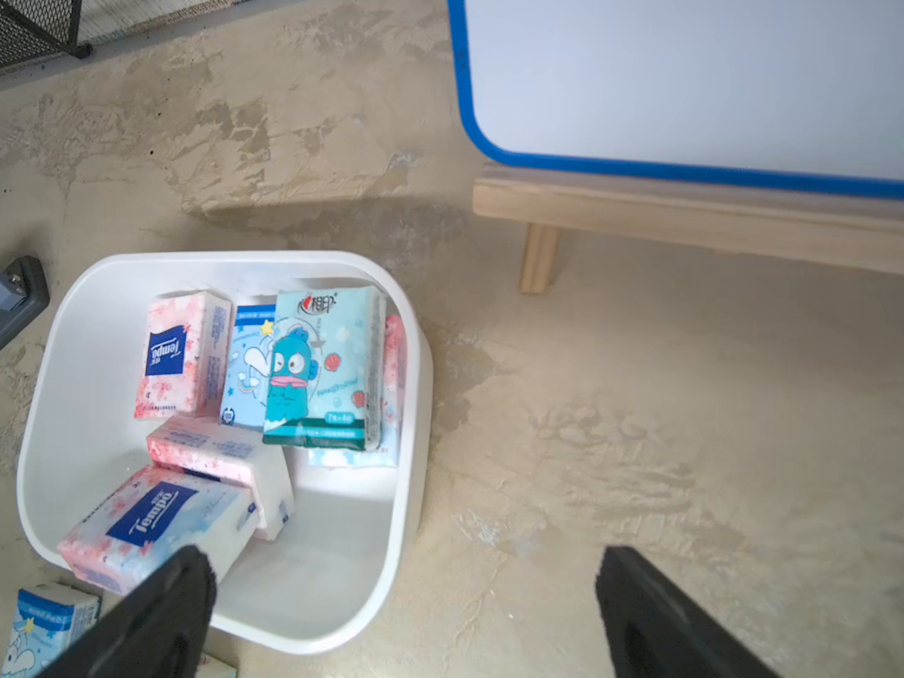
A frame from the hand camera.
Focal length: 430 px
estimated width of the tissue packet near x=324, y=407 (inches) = 2.2
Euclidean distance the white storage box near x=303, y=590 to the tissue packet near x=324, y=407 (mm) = 87
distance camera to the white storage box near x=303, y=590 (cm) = 21.0
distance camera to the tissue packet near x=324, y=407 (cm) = 20.1
